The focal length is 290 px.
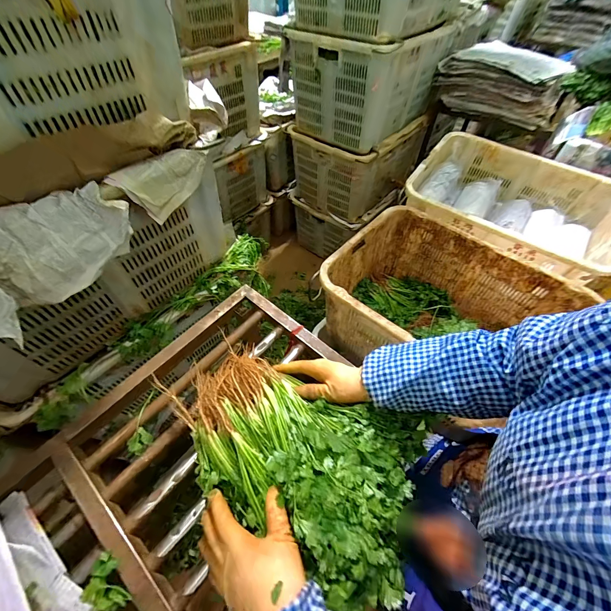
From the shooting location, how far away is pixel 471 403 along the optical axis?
14.69 inches

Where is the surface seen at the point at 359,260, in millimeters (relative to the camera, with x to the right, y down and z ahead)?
(188, -155, 997)

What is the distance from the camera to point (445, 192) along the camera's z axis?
110.1 cm

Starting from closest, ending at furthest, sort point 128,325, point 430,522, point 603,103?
point 430,522 → point 128,325 → point 603,103

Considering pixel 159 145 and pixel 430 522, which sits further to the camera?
pixel 159 145

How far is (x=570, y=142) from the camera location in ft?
3.846

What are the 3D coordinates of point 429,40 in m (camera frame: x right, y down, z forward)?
(0.451, -0.964, 1.046)

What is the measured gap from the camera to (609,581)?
150 millimetres

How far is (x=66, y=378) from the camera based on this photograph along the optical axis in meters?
0.608

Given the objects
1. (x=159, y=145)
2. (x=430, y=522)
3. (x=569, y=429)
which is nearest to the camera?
(x=569, y=429)

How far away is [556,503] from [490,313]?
961 mm

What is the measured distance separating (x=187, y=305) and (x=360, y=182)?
96.7cm

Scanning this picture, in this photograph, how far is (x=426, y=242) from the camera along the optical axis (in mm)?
1009

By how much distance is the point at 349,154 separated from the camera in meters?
1.188

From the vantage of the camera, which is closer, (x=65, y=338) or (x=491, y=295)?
(x=65, y=338)

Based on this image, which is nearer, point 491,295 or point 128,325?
point 128,325

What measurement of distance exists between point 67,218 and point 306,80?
3.465ft

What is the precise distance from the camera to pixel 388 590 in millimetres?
315

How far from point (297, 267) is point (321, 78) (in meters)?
0.971

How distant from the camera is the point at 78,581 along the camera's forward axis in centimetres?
37.4

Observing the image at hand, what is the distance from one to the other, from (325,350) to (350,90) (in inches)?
39.41

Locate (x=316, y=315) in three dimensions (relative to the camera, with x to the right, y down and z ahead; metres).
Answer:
(0.057, 0.053, 1.466)

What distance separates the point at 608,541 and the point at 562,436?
8.6 cm
